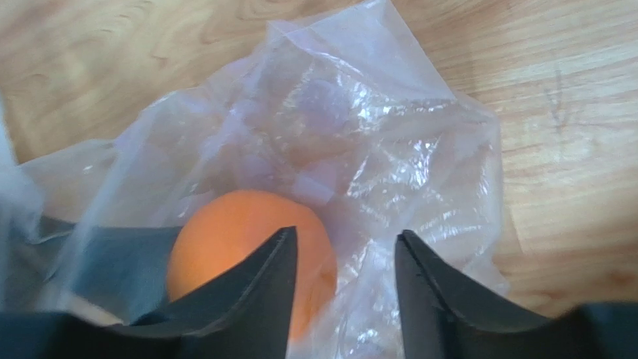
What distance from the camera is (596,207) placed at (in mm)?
171

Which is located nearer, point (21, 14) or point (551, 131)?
point (551, 131)

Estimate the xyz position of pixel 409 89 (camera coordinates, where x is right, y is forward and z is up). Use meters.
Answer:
(0.039, 0.181, 0.039)

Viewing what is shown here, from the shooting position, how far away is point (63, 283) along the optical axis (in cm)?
21.8

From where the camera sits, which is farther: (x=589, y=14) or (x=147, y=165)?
(x=147, y=165)

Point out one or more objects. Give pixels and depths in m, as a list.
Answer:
- bag (394, 151): 0.193 m
- orange (226, 239): 0.174 m

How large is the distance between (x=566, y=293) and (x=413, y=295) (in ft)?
0.436

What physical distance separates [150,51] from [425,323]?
0.677 ft

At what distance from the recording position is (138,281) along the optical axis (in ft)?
0.726

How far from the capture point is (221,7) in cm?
20.4

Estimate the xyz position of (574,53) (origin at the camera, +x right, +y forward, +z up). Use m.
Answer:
(0.098, 0.155, 0.048)

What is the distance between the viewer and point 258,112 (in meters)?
0.214

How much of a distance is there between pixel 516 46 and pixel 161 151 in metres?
0.188

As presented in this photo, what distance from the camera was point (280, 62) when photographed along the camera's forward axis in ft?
0.661

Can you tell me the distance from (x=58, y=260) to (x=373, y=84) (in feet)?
0.584

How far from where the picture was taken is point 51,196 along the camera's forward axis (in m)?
0.279

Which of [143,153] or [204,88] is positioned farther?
[143,153]

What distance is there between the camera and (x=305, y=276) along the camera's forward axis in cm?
17.3
